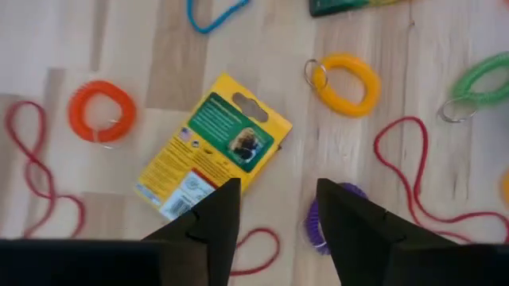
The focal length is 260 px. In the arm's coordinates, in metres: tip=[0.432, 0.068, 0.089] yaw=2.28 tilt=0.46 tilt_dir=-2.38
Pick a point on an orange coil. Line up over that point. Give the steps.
Orange coil: pixel (98, 86)
Where the gripper would land: (271, 178)
Gap right in the image ~ -0.143 m
Gap up in the image ~ 0.075 m
Image right, in the arm's axes = (cos(yaw), sin(yaw)) = (cos(2.28), sin(2.28)) = (-0.651, 0.759)
Image up, in the arm's axes = (-sin(yaw), cos(yaw)) = (-0.759, -0.651)
Move = gap right * image right + gap up * image up = -0.143 * (-0.651, 0.759) + 0.075 * (-0.759, -0.651) = (0.036, -0.157) m
Target = tip + move = (0.432, 0.068) + (0.036, -0.157) = (0.468, -0.089) m
Length of the move = sqrt(0.036**2 + (-0.157)**2) = 0.161 m
Lined up before the move (within 0.02 m)? 0.161 >= 0.02, so no
